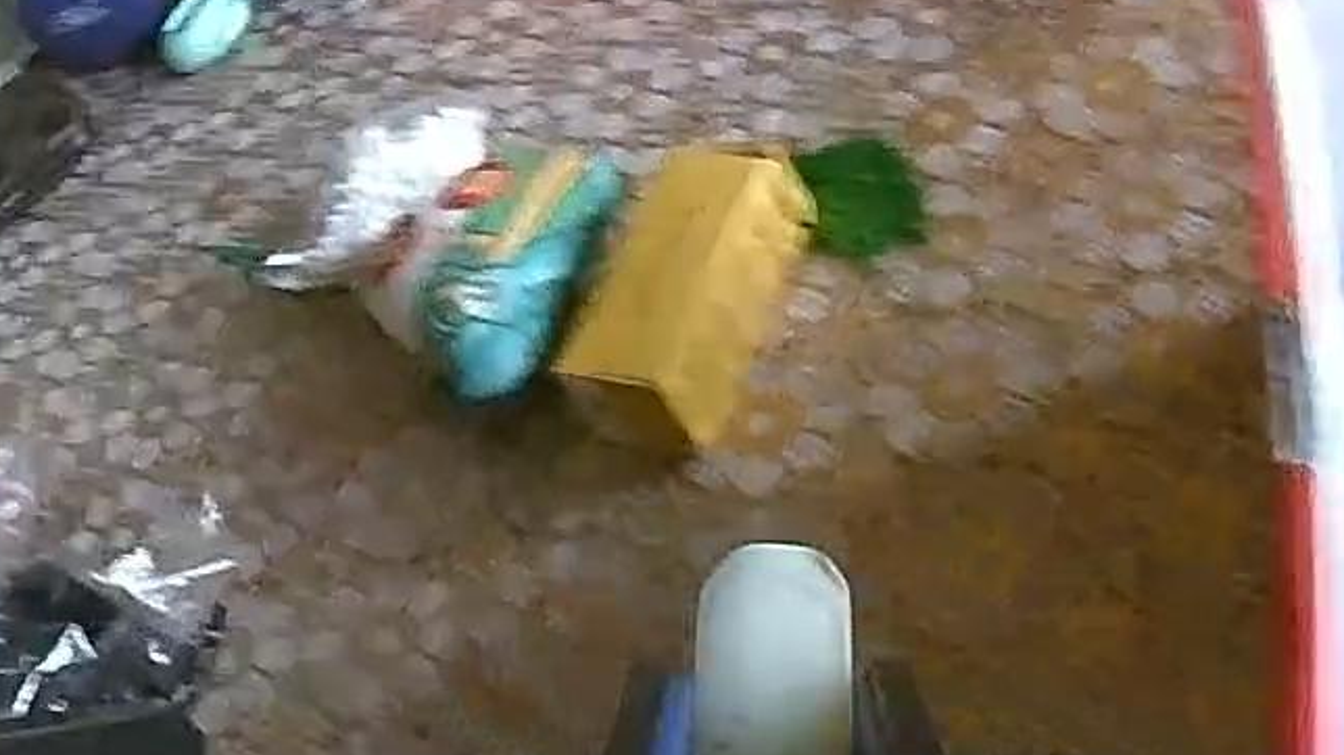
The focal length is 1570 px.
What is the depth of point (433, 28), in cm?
54.0
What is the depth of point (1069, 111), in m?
0.41
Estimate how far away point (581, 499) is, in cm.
38.3
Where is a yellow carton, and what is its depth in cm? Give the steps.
Position in the image: (673, 326)
Edge pixels: (621, 436), (758, 155)
Apparent size = √((758 - 621)² + (436 - 155)²) = 313 px
Real size ≈ 7.8 cm
Distance = focal length × real size / apparent size = 1570 × 7.8 / 313 = 39.1 cm
